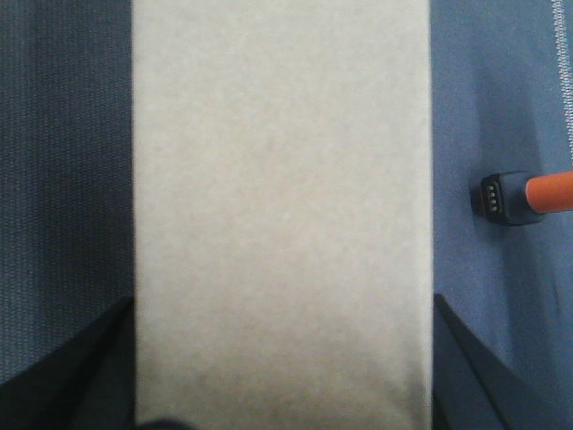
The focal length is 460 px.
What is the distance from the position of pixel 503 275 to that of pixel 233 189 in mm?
311

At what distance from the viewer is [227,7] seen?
0.074 m

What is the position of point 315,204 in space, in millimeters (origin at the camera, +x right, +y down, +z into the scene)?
(5, -2, 74)

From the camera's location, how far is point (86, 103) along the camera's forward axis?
175 mm

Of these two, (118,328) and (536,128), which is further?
(536,128)

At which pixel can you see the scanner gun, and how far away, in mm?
(527, 195), 310 mm

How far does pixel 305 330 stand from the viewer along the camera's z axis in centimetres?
7.3

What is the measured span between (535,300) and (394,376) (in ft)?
1.106

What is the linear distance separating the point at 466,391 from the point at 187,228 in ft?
0.162

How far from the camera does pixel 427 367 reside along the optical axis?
0.074 meters

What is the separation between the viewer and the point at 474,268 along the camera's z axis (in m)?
0.311

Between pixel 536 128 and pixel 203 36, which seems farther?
pixel 536 128

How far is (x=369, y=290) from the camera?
7.3 cm

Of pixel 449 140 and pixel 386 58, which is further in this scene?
pixel 449 140

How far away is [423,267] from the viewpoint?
0.246ft

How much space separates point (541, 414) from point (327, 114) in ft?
0.171

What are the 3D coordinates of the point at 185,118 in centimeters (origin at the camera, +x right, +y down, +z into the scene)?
(-1.6, -1.6, 7.4)

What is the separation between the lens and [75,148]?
0.561 ft
